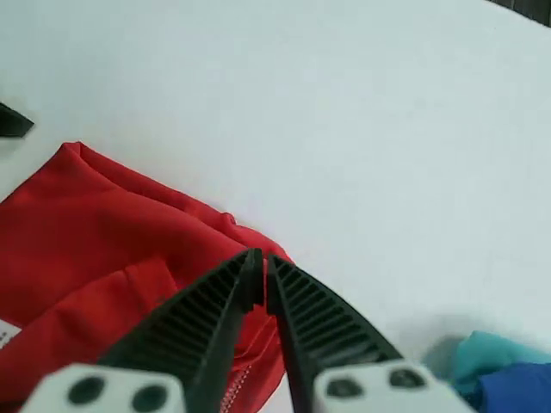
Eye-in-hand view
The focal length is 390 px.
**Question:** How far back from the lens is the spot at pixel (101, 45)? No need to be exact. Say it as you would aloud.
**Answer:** Two hundred forty-one millimetres

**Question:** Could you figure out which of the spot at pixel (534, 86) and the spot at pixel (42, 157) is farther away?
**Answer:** The spot at pixel (534, 86)

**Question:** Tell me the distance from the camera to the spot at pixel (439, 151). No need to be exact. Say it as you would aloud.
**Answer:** Two hundred sixty-one millimetres

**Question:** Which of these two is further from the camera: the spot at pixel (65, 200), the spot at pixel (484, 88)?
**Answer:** The spot at pixel (484, 88)

